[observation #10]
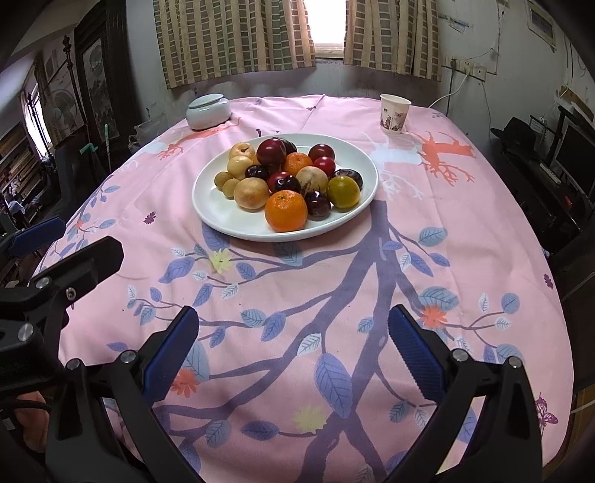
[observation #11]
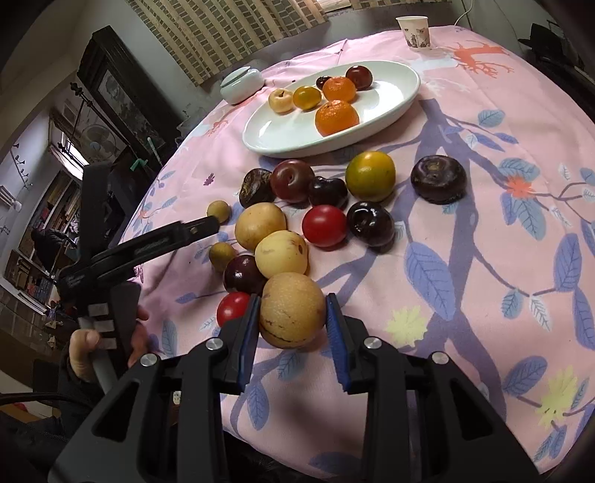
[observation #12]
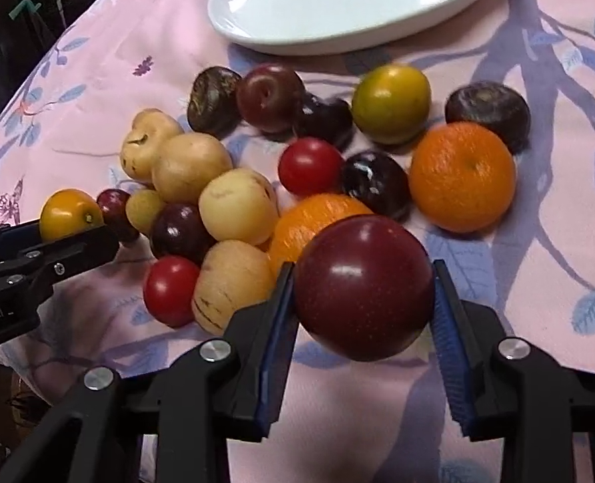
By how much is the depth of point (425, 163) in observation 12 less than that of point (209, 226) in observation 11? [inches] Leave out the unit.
1.9

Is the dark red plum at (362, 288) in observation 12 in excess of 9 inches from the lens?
no

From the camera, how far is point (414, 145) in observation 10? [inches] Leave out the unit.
15.2

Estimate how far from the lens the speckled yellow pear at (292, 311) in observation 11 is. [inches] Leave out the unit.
4.0

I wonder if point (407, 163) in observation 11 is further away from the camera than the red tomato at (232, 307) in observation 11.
yes

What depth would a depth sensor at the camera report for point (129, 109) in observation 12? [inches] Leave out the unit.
12.5

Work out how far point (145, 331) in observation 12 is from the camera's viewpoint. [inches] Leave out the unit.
7.4

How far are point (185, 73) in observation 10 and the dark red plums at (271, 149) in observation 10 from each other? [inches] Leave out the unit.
48.4

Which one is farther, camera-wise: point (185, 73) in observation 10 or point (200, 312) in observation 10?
point (185, 73) in observation 10

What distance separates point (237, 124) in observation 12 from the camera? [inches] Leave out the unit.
9.7

